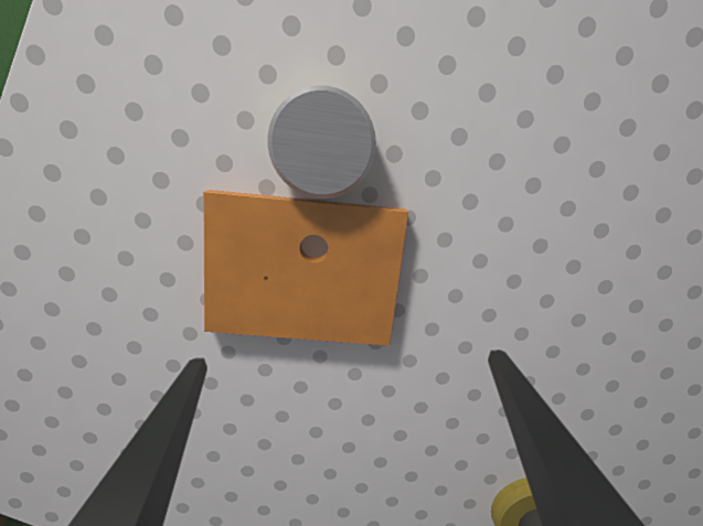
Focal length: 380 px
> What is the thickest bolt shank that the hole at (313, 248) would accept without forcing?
2.6 centimeters
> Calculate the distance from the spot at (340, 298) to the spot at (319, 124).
15.2 centimeters
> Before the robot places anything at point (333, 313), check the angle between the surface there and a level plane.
0 degrees
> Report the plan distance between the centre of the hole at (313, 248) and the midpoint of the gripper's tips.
3.4 centimeters
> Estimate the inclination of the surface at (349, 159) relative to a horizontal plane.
0 degrees
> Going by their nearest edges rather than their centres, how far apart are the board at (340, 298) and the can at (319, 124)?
0.5 centimeters
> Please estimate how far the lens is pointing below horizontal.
74 degrees
